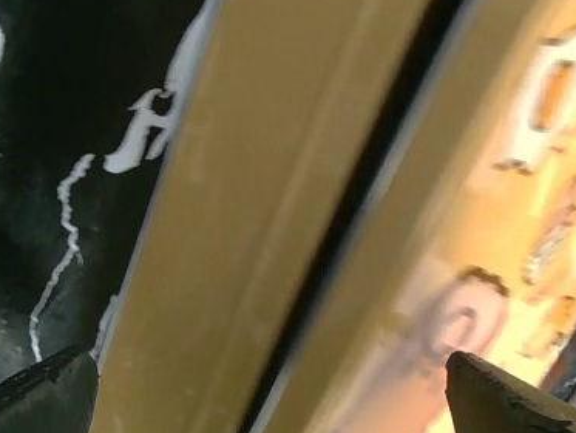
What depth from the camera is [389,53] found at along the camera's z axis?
11.4 centimetres

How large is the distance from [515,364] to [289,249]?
4.76 inches

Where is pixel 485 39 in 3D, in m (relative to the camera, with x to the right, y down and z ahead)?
(0.034, -0.030, 0.106)

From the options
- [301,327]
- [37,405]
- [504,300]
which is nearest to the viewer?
[37,405]

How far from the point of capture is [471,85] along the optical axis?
107 millimetres

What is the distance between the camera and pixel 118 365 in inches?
6.49

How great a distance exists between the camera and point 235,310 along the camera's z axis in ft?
0.45

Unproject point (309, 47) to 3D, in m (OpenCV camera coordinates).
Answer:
(0.004, -0.034, 0.128)

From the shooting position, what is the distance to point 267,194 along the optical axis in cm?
13.2

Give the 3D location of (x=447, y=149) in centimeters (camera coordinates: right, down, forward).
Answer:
(2.8, -1.2, 11.0)

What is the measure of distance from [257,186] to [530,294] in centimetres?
9.6

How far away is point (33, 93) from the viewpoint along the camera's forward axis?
0.13m

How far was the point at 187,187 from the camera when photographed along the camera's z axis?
0.494 ft

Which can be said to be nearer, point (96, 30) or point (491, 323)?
point (96, 30)

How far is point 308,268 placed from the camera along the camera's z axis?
0.12 m

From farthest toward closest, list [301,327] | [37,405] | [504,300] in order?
[504,300] > [301,327] > [37,405]

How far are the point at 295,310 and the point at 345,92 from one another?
0.149 feet

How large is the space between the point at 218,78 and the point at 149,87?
0.02 meters

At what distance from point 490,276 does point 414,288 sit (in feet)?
0.12

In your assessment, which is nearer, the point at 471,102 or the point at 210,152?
the point at 471,102

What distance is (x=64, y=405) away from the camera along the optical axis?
0.388 ft

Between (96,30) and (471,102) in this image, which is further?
(96,30)

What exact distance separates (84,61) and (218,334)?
0.07 m
